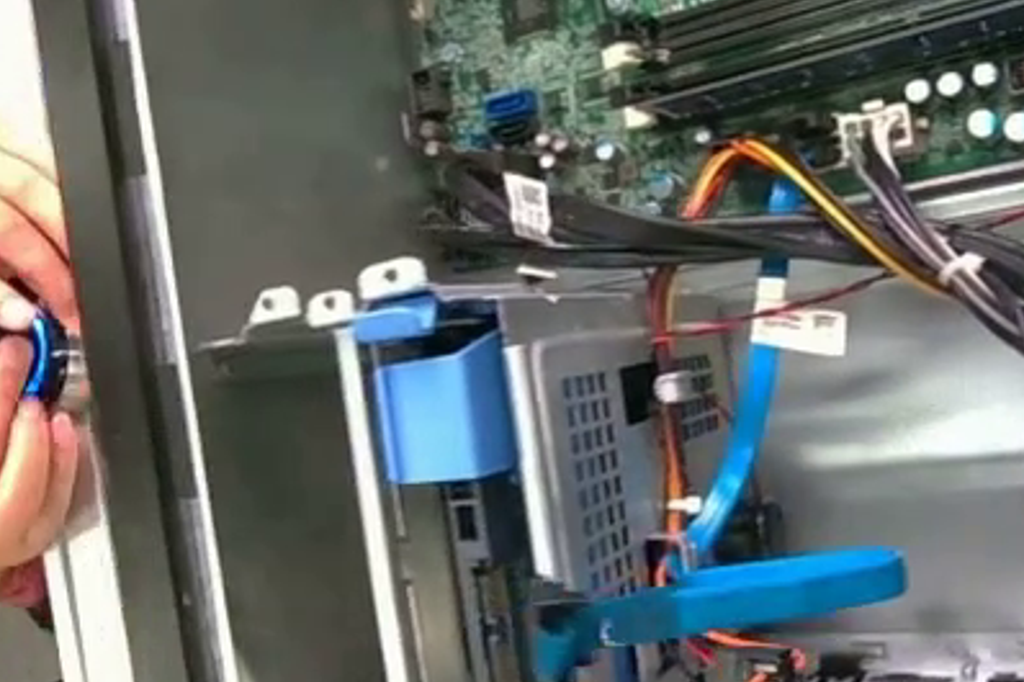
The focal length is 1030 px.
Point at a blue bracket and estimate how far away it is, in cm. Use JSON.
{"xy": [814, 585], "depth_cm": 19.3}
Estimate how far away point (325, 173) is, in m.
0.315
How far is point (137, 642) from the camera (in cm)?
24.2
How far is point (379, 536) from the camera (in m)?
0.230
